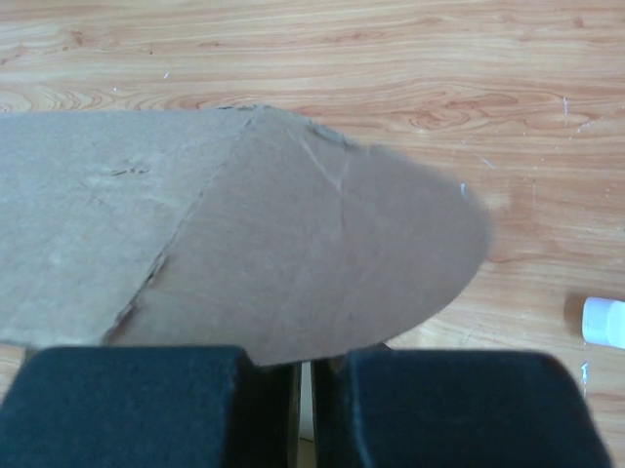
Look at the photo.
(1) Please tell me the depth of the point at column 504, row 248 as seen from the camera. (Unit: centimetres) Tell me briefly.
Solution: Approximately 28.1cm.
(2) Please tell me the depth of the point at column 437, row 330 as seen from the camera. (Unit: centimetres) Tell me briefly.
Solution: Approximately 28.3cm.
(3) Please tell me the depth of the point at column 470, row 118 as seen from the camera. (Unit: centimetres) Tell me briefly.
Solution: Approximately 30.5cm.
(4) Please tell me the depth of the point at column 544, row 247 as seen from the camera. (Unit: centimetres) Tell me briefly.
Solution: Approximately 27.4cm.
